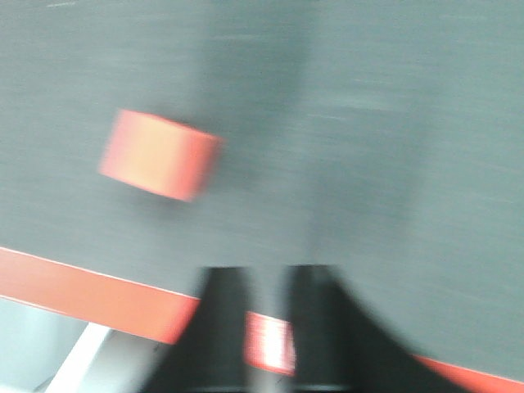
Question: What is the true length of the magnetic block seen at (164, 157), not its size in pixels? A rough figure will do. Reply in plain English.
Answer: around 0.06 m

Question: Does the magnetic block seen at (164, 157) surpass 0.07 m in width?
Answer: No.

